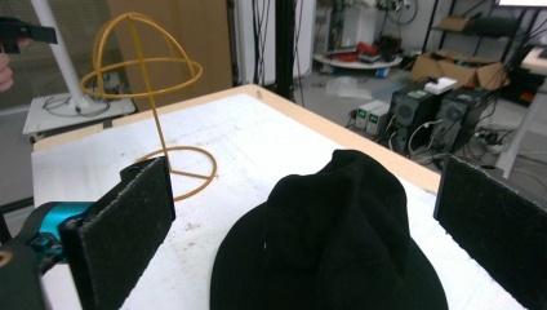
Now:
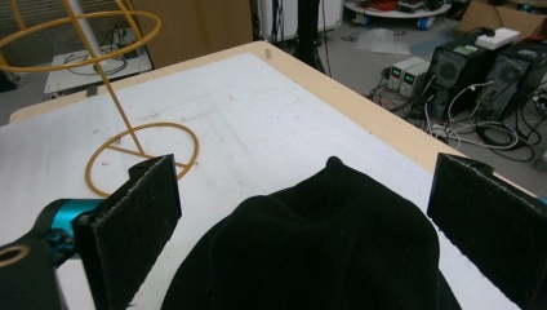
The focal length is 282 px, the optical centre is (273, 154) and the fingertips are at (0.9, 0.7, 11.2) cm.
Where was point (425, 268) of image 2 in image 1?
[399, 208]
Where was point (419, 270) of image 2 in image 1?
[396, 208]
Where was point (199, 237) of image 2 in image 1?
[233, 222]
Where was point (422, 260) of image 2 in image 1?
[397, 204]
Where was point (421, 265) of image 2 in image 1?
[397, 206]
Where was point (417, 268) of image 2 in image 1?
[395, 207]
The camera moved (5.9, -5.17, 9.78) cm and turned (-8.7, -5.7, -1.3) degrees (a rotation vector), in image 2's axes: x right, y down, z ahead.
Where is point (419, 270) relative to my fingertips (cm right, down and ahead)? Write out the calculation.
In image 1: (396, 208)
Lens distortion: small
With the camera's turn undone = (396, 208) rotated by (8.7, 5.7, 1.3) degrees = (428, 169)
Parallax in y = 169 − 270 = -101 px
Pixels from centre = 169 − 154 = 15 px
Depth = (focal length × move down − pixels from centre × move ahead) / parallax = (282 × (-5.17) − 15 × 9.78) / (-101) = (-1457.94 − 146.7) / (-101) = -1604.64 / (-101) = 15.9 cm
Right of the camera ≈ 8.4 cm
Down from the camera ≈ 6.6 cm
Offset = (right, down, depth) − fingertips = (8.4, 6.6, 15.9) − (0.9, 0.7, 11.2) = (7.5, 5.9, 4.7) cm
Between the fingers? no
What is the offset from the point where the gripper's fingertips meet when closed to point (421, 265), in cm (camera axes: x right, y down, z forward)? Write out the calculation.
In image 1: (397, 206)
Lens distortion: small
With the camera's turn undone = (397, 206) rotated by (8.7, 5.7, 1.3) degrees = (429, 167)
Parallax in y = 167 − 265 = -98 px
Pixels from centre = 167 − 154 = 13 px
Depth = (focal length × move down − pixels from centre × move ahead) / parallax = (282 × (-5.17) − 13 × 9.78) / (-98) = (-1457.94 − 127.14) / (-98) = -1585.08 / (-98) = 16.2 cm
Right of the camera = (x − centre x) × depth / focal length = (421 − 273) × 16.2 / 282 = 8.5 cm
Down from the camera = (y − centre y) × depth / focal length = (265 − 154) × 16.2 / 282 = 6.4 cm
Offset = (right, down, depth) − fingertips = (8.5, 6.4, 16.2) − (0.9, 0.7, 11.2) = (7.6, 5.7, 5.0) cm
Between the fingers? no
